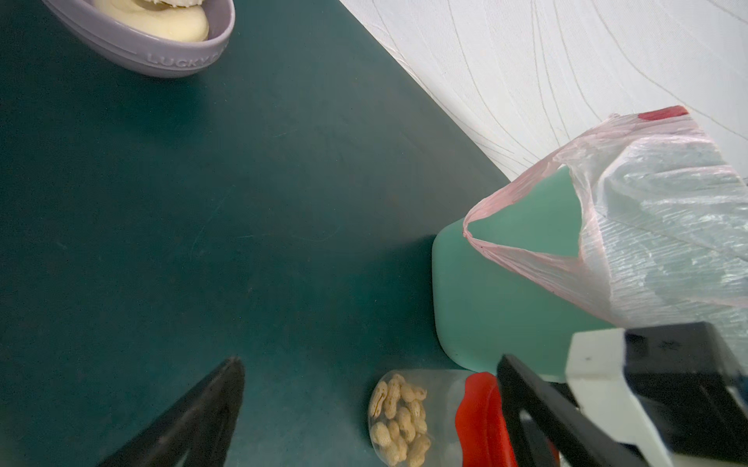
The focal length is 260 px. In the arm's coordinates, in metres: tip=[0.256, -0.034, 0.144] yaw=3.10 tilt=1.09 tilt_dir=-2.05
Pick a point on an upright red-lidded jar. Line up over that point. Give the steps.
Upright red-lidded jar: at (405, 421)
Spot straight below the gripper: (252, 369)
Error right in the image ≈ 0.133 m
Error up in the image ≈ -0.039 m
Image right, in the arm's axes = (cos(yaw), sin(yaw)) = (cos(3.10), sin(3.10)) = (-0.999, 0.042)
Image up, in the arm's axes = (-sin(yaw), cos(yaw)) = (-0.042, -0.999)
Move = error right × image right + error up × image up = 0.133 × (-0.999, 0.042) + (-0.039) × (-0.042, -0.999) = (-0.131, 0.045) m
Goal = tip + move = (0.256, -0.034) + (-0.131, 0.045) = (0.125, 0.011) m
Length of the move = √((-0.131)² + 0.045²) = 0.139 m
Lined up before the move (within 0.02 m)? 0.139 ≥ 0.02, so no
